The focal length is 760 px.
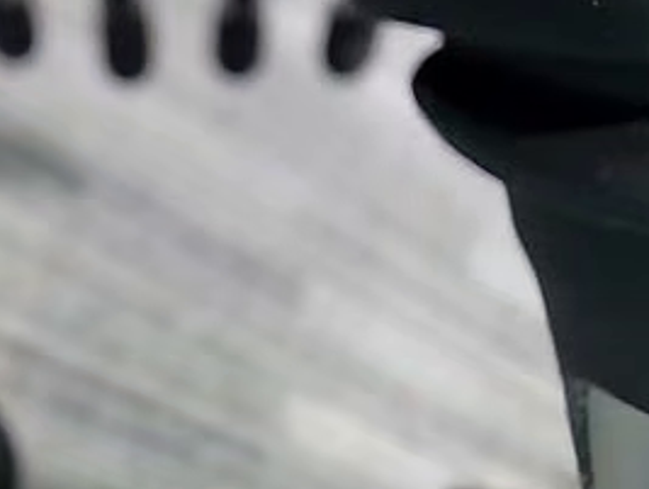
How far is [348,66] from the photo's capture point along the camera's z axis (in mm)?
221

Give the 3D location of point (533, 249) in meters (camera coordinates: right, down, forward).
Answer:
(0.025, 0.000, 0.098)

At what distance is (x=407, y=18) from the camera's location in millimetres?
76

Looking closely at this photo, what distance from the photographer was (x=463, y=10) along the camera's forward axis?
0.070m

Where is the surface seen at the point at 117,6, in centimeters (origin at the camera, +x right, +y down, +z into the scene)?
(-4.4, -5.1, 15.7)

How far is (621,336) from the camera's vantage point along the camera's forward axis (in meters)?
0.098

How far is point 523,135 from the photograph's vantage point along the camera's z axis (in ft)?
0.248

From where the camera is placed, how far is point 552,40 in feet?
0.215

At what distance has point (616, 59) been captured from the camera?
0.064 m

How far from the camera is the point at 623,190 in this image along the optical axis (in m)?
0.071

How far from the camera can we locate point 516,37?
68 millimetres
